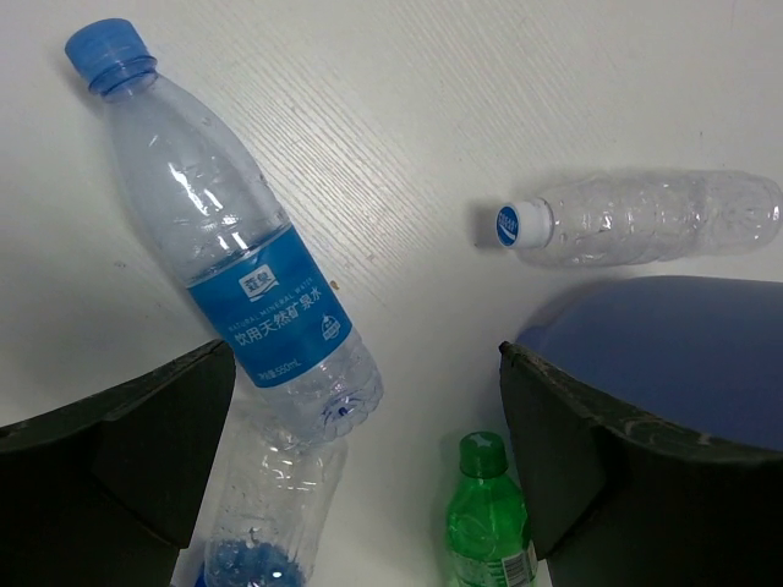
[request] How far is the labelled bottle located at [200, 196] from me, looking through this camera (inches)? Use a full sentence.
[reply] The estimated depth of the labelled bottle located at [200, 196] from the camera is 8.9 in.
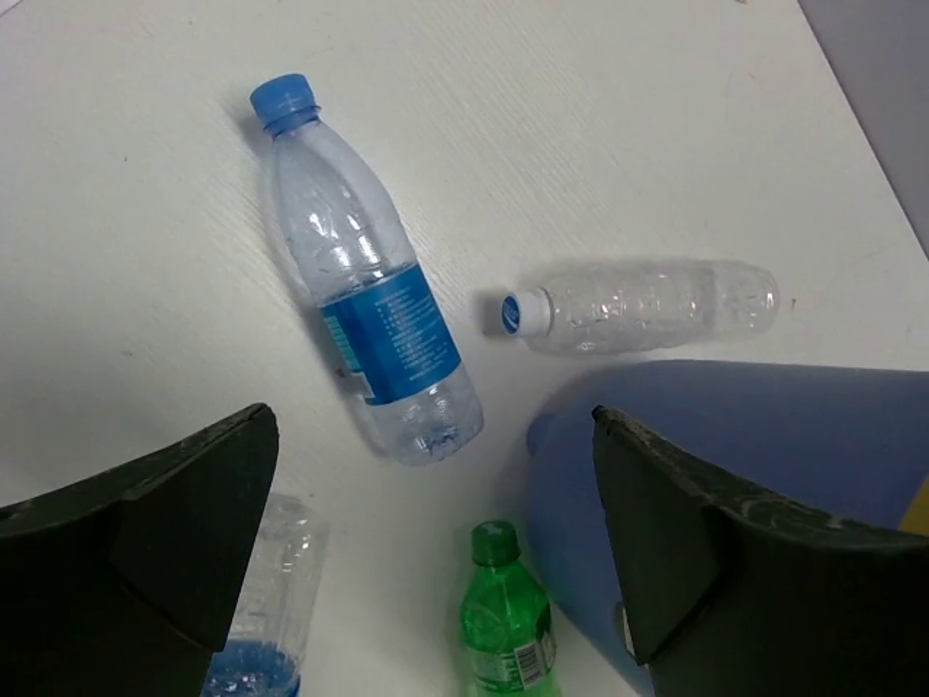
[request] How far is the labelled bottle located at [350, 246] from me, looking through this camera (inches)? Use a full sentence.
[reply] The estimated depth of the labelled bottle located at [350, 246] from the camera is 12.7 in.
